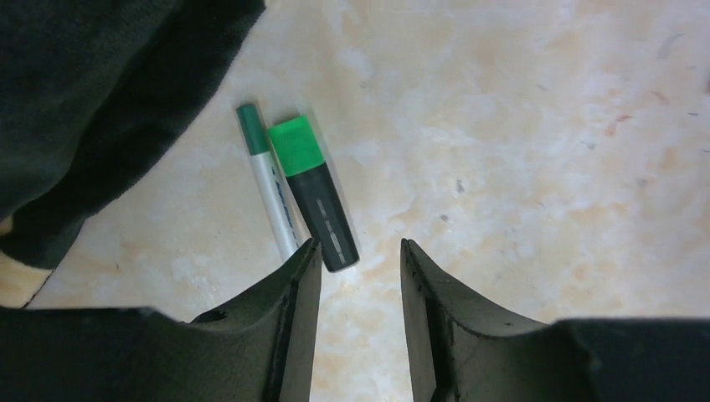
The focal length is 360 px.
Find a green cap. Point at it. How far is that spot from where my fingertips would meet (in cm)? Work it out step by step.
Where the fingertips would meet: at (360, 248), depth ~ 14.9 cm
Green cap: at (291, 136), depth ~ 22.3 cm
Ahead = object depth - fingertip depth = 22.3 - 14.9 = 7.4 cm
Right of the fingertips ~ -4.3 cm
Down from the fingertips ~ -5.9 cm
Total distance = sqrt(ahead**2 + right**2 + down**2) = sqrt(7.4**2 + (-4.3)**2 + (-5.9)**2) = 10.4 cm
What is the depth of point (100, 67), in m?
0.149
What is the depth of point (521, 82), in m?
0.254
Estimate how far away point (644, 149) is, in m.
0.279
